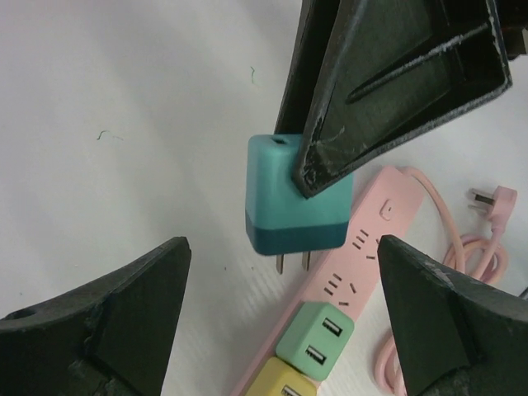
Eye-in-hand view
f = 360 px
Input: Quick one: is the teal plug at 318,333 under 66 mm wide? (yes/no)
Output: yes
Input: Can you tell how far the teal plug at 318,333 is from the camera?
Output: 20.0 cm
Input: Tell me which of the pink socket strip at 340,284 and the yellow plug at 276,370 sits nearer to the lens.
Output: the yellow plug
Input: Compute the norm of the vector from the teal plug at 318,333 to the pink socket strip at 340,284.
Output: 6.5 cm
